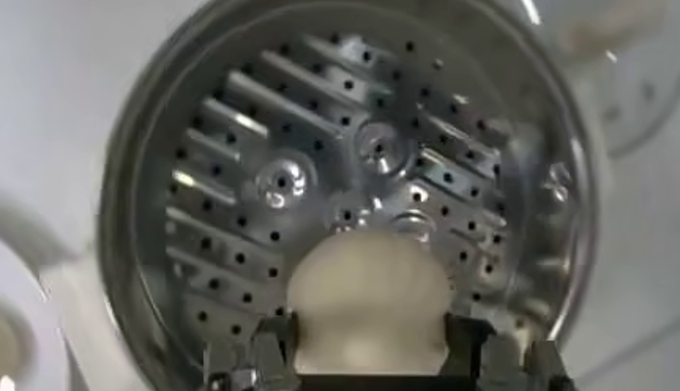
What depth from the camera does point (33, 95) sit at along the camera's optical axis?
1.414 ft

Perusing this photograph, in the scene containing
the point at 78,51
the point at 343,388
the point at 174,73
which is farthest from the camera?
the point at 78,51

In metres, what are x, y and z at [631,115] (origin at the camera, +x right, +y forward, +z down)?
(0.312, 0.545, -0.085)

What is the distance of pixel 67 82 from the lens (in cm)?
43.5

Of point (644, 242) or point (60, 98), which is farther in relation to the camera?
point (644, 242)

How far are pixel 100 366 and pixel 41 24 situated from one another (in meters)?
0.298

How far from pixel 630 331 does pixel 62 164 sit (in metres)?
0.616

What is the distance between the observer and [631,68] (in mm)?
543

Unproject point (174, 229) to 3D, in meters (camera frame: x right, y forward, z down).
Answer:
(-0.108, 0.338, 0.022)

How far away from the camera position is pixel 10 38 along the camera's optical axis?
1.388 ft

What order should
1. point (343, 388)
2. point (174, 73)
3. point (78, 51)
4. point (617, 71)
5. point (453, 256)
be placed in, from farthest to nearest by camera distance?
point (617, 71)
point (78, 51)
point (453, 256)
point (174, 73)
point (343, 388)

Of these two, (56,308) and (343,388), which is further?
(56,308)

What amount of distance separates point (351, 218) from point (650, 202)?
401 millimetres

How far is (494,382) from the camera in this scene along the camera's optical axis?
154 mm

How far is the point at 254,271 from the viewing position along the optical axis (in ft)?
1.157

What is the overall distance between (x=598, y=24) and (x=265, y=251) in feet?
1.396

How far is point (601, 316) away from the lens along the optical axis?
0.574 m

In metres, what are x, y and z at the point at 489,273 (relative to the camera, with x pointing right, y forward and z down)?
(0.108, 0.371, 0.057)

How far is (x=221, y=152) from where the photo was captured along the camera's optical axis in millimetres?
342

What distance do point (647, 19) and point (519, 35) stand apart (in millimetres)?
330

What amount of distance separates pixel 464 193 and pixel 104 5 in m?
0.333

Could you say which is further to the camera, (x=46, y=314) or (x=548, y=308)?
(x=46, y=314)

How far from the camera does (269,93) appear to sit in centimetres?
34.3
